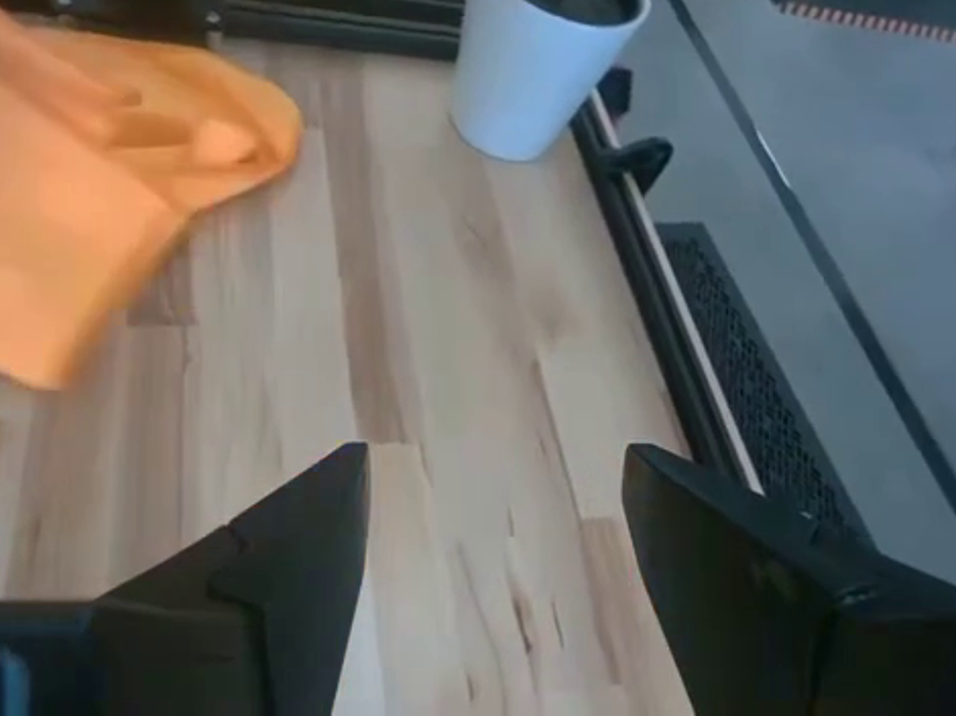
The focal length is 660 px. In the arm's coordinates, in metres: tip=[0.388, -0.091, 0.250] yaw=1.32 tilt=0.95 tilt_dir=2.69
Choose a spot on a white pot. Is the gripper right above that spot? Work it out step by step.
White pot: at (546, 68)
Spot straight below the gripper: (315, 668)
Offset right in the image ≈ 0.114 m
Offset up in the image ≈ 0.379 m
Image right, in the arm's axes = (cos(yaw), sin(yaw)) = (cos(1.32), sin(1.32)) = (0.248, 0.969)
Image up, in the arm's axes = (-sin(yaw), cos(yaw)) = (-0.969, 0.248)
Move = offset right · image right + offset up · image up = 0.114 · (0.248, 0.969) + 0.379 · (-0.969, 0.248) = (-0.339, 0.204) m
Target = tip + move = (0.388, -0.091) + (-0.339, 0.204) = (0.049, 0.113) m
Distance to move = √((-0.339)² + 0.204²) = 0.396 m
Lined up (within 0.02 m)? 0.396 ≥ 0.02, so no
